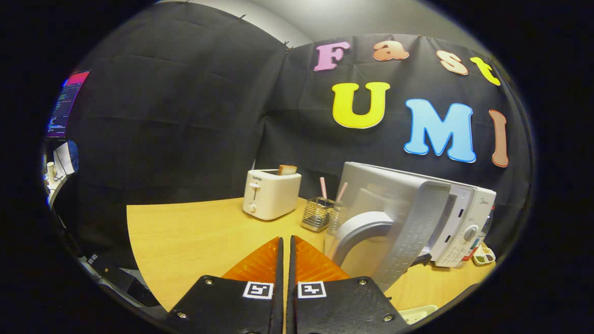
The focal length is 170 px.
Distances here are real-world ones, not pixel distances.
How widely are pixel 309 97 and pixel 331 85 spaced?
0.154 m

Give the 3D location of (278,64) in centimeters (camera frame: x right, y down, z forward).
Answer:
(-12.5, -86.0, 101.1)

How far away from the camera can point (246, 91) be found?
2.850 ft

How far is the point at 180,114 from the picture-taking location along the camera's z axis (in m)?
0.611

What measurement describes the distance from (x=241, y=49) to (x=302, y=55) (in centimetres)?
46.3

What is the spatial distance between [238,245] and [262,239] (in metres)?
0.068

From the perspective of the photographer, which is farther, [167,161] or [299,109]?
[299,109]

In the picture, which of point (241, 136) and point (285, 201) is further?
point (241, 136)

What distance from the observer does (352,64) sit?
29.93 inches

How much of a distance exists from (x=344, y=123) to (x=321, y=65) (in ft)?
1.715

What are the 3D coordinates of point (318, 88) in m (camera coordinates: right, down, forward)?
(0.128, -0.521, 0.871)

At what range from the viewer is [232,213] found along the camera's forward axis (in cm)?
51.6

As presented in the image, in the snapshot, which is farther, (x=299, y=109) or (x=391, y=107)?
(x=299, y=109)

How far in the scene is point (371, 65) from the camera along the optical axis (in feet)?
2.281

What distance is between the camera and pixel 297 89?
950mm

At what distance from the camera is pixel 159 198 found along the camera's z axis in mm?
582

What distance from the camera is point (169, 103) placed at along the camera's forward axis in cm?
54.8
